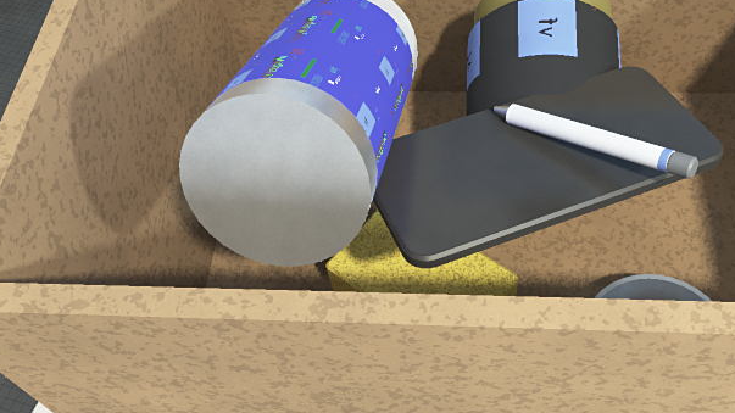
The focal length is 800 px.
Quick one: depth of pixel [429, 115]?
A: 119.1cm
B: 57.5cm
B: 57.5cm
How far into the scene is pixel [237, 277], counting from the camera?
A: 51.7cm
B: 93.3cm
A: 51.7cm
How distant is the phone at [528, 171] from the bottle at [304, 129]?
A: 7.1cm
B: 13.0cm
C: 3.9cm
B: 13.0cm
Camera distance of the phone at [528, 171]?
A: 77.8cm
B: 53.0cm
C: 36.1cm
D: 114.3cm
C: 36.1cm
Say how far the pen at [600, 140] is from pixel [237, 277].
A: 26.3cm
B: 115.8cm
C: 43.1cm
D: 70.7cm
A: 26.3cm
